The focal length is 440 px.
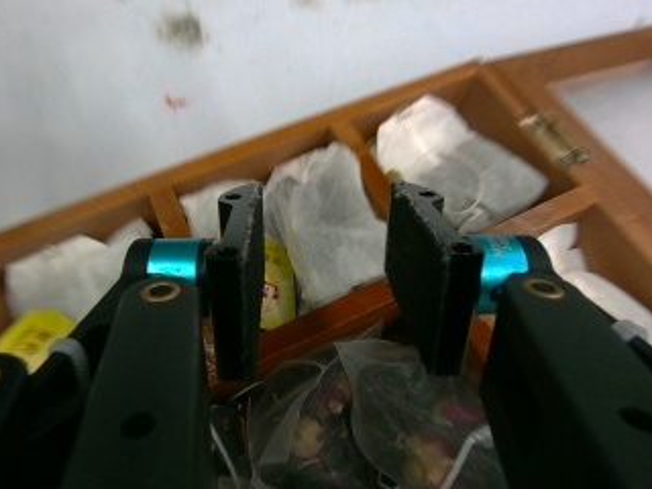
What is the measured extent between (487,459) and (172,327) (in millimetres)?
87

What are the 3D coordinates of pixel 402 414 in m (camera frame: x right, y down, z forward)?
(0.020, 0.045, 0.119)

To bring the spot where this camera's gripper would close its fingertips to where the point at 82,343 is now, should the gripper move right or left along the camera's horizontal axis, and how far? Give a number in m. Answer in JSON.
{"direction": "left", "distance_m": 0.039}

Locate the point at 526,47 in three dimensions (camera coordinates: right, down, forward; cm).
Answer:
(11.1, -11.0, 25.5)

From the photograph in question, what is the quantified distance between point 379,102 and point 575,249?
81mm

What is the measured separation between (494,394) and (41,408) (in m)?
0.070

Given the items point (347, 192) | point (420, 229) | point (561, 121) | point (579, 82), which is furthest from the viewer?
point (579, 82)

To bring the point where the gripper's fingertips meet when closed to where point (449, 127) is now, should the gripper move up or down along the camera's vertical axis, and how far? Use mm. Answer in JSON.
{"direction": "up", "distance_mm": 51}

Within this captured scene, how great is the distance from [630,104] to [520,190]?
5.47 inches

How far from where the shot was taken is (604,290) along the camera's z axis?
0.473ft

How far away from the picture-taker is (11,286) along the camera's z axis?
4.92 inches

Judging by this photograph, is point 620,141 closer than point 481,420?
No

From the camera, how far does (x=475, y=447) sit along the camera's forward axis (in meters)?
0.111

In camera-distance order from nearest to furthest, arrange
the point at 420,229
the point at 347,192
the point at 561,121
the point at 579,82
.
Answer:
the point at 420,229
the point at 347,192
the point at 561,121
the point at 579,82

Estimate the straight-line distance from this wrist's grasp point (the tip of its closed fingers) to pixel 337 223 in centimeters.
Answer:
2.7

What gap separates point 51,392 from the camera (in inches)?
2.48

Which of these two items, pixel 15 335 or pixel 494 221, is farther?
pixel 494 221

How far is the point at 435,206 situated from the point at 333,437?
6.6 cm

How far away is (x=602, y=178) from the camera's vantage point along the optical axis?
0.152 m

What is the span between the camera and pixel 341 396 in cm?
11.9

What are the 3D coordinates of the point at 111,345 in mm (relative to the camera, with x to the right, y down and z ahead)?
(-31, 14, 61)

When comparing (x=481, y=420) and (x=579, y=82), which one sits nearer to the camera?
(x=481, y=420)

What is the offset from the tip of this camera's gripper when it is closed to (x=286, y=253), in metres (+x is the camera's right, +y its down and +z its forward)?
(-0.012, -0.003, 0.026)

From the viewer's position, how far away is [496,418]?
7.4 centimetres

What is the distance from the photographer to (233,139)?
21.1 cm

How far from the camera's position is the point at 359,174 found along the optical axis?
144mm

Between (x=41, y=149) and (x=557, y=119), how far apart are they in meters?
0.221
